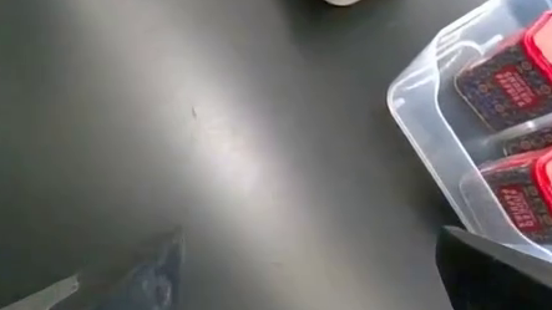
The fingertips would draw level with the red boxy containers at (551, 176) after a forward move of 6.1 inches.
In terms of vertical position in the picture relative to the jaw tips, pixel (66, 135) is further up.
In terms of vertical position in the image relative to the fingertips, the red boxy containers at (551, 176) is further up.
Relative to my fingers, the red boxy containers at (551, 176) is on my right.
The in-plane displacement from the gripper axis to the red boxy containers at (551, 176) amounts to 6.8 inches right and 1.6 inches down.
